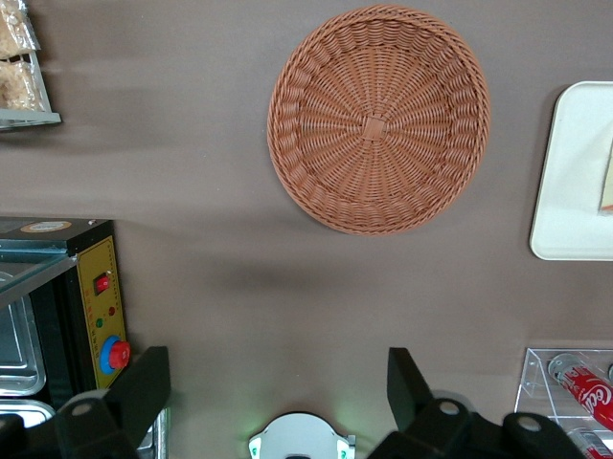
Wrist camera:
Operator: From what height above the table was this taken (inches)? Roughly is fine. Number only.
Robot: 22
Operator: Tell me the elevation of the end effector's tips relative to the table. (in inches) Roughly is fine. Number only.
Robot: 17
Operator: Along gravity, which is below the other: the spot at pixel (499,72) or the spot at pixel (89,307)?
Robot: spot at pixel (499,72)
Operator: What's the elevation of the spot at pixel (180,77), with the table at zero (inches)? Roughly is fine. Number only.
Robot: 0
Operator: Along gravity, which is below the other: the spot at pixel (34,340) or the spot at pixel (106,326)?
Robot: spot at pixel (106,326)
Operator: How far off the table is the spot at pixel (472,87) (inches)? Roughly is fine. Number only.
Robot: 2
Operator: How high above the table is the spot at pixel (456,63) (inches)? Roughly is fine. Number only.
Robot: 2
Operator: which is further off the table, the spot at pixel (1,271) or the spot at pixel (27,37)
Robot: spot at pixel (1,271)
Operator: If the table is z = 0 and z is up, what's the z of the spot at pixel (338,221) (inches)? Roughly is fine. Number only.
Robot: 2
